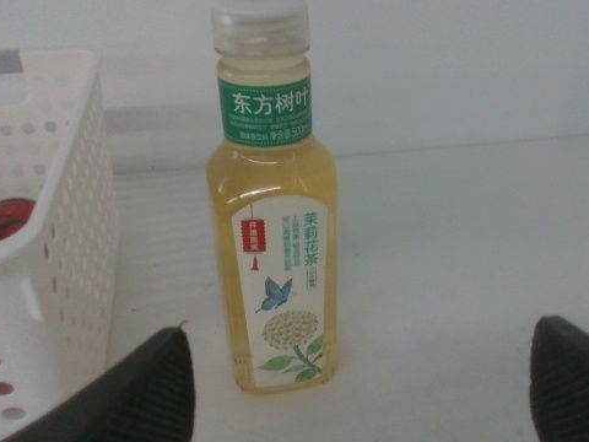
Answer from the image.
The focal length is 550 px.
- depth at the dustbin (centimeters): 23
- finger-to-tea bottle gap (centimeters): 13
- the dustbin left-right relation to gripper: left
